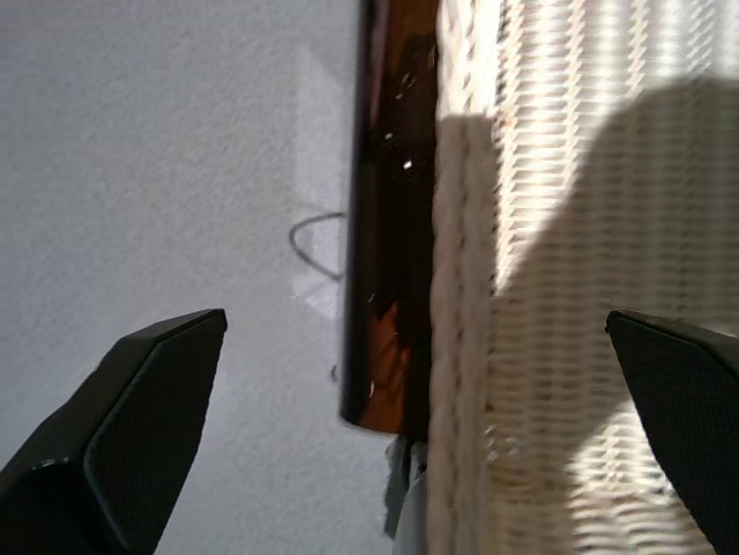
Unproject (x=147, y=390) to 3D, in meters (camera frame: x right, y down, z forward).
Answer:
(-0.037, 0.019, 0.077)

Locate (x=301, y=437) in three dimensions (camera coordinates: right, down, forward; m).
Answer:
(-0.080, 0.196, 0.567)

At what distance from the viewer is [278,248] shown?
0.558 meters

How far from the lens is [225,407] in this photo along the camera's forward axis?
573mm

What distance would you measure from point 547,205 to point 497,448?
10.2 cm

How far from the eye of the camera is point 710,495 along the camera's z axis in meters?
0.076

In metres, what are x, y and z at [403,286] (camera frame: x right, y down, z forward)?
(0.015, 0.002, 0.181)

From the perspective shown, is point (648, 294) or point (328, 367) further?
point (328, 367)

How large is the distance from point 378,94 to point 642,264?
0.129 meters

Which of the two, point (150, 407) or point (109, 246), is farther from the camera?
point (109, 246)

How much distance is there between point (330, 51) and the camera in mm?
531

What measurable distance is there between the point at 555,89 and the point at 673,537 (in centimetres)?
18.5

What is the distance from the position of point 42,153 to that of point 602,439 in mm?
680

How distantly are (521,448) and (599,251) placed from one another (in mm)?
87

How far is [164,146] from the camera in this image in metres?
0.552

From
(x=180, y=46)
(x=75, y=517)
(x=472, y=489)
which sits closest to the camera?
(x=75, y=517)

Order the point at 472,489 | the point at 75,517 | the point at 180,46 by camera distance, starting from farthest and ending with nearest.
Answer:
the point at 180,46
the point at 472,489
the point at 75,517

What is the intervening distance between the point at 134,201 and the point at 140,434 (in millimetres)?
559

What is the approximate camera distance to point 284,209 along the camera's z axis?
1.818 feet

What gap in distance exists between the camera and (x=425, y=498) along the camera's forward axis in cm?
14.3

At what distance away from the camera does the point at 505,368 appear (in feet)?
0.613

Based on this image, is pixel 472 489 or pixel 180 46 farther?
pixel 180 46

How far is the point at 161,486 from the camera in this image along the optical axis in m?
0.081
